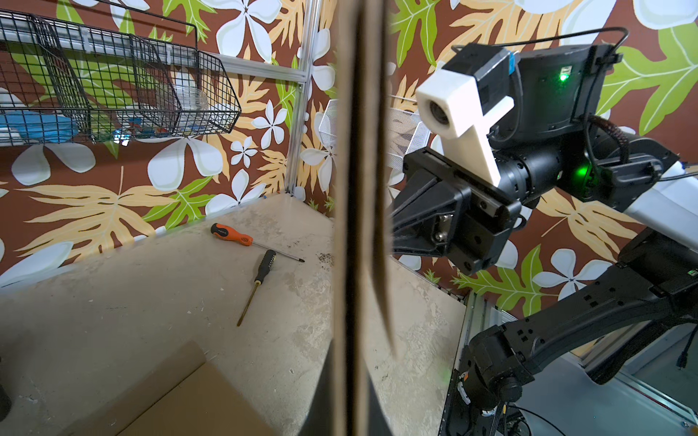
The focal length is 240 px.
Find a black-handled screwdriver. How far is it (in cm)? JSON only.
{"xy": [265, 267], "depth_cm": 58.1}
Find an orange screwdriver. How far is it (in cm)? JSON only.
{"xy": [221, 230], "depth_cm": 63.7}
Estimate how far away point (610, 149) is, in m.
0.209
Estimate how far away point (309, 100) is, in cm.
84.7
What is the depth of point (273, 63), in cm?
70.7
